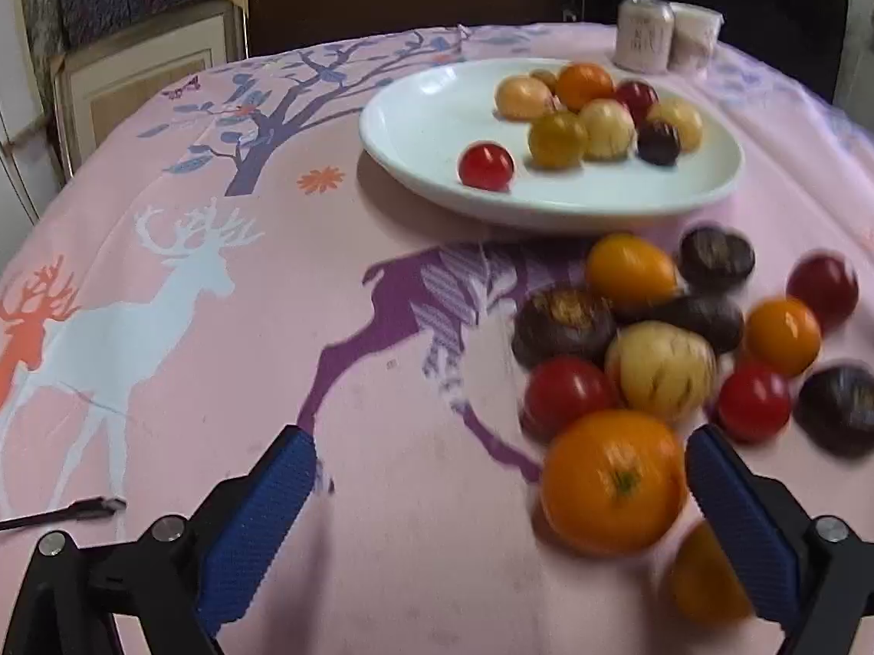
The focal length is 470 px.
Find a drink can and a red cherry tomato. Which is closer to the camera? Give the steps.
Drink can: pixel (644, 21), depth ≈ 44.0 cm
Red cherry tomato: pixel (487, 165), depth ≈ 24.6 cm
Compare the depths: 24.6 < 44.0
Closer: red cherry tomato
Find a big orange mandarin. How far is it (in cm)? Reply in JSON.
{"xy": [614, 491], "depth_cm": 11.6}
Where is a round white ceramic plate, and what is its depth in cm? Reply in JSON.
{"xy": [422, 121], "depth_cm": 32.9}
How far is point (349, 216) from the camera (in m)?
0.262
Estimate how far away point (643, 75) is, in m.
0.485
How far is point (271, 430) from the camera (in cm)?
16.2
